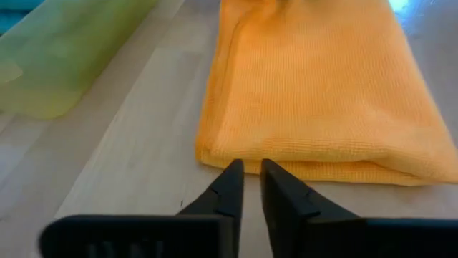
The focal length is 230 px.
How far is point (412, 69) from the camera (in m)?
0.162
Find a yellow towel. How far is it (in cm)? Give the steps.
Position in the image: (318, 104)
Opposite edges: (207, 92), (427, 92)
Span in the image = 427 - 207 = 220 px
True span ≈ 15.0 cm
Distance from the camera = focal length × true span / span in the image = 230 × 15.0 / 220 = 15.7 cm
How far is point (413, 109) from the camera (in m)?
0.145
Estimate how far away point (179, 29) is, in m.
0.230
